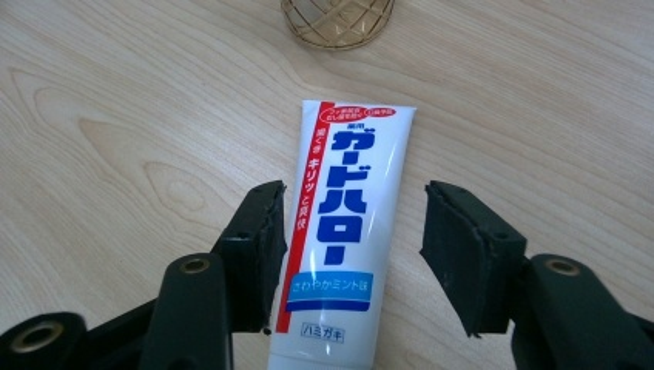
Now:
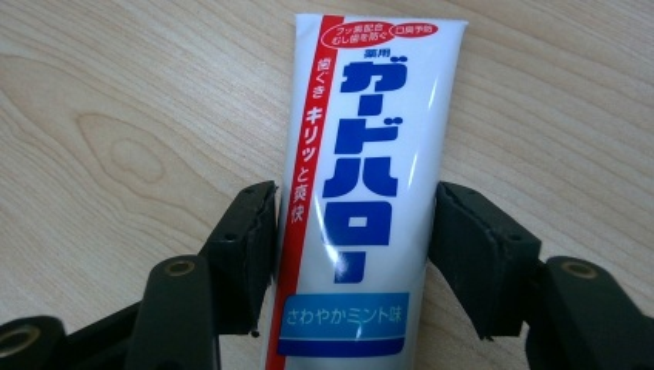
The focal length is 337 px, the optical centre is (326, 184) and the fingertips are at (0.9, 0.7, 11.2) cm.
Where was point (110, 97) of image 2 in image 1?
[169, 152]
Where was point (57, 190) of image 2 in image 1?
[125, 215]
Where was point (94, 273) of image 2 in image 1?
[147, 275]
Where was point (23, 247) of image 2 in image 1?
[96, 256]
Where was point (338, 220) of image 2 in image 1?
[327, 227]
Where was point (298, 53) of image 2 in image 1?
[304, 125]
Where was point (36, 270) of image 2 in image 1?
[104, 273]
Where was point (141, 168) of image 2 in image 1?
[188, 201]
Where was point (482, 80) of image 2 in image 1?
[429, 145]
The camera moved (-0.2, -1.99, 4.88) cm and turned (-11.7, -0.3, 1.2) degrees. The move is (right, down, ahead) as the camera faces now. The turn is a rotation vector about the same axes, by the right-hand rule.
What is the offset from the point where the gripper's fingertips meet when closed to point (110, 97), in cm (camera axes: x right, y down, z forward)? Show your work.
Match in image 1: (169, 152)
Lens distortion: small
With the camera's turn undone = (169, 152) rotated by (11.7, 0.3, -1.2) degrees = (163, 84)
Parallax in x = 163 − 110 = 53 px
Pixels from centre = 163 − 326 = -163 px
Depth = (focal length × move right − pixels from centre × move ahead) / parallax = (337 × (-0.2) − (-163) × 4.88) / 53 = (-67.4 − (-795.44)) / 53 = 728.04 / 53 = 13.7 cm
Right of the camera = (x − centre x) × depth / focal length = (110 − 326) × 13.7 / 337 = -8.8 cm
Down from the camera = (y − centre y) × depth / focal length = (97 − 184) × 13.7 / 337 = -3.5 cm
From the fingertips = (right, down, depth) − fingertips = (-8.8, -3.5, 13.7) − (0.9, 0.7, 11.2) = (-9.7, -4.2, 2.5) cm
Between the fingers? no
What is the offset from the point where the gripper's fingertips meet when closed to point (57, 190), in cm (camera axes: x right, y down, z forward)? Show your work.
Match in image 1: (125, 215)
Lens distortion: small
With the camera's turn undone = (125, 215) rotated by (11.7, 0.3, -1.2) degrees = (127, 150)
Parallax in x = 127 − 57 = 70 px
Pixels from centre = 127 − 326 = -199 px
Depth = (focal length × move right − pixels from centre × move ahead) / parallax = (337 × (-0.2) − (-199) × 4.88) / 70 = (-67.4 − (-971.12)) / 70 = 903.72 / 70 = 12.9 cm
Right of the camera = (x − centre x) × depth / focal length = (57 − 326) × 12.9 / 337 = -10.3 cm
Down from the camera = (y − centre y) × depth / focal length = (190 − 184) × 12.9 / 337 = 0.2 cm
From the fingertips = (right, down, depth) − fingertips = (-10.3, 0.2, 12.9) − (0.9, 0.7, 11.2) = (-11.2, -0.5, 1.7) cm
Between the fingers? no
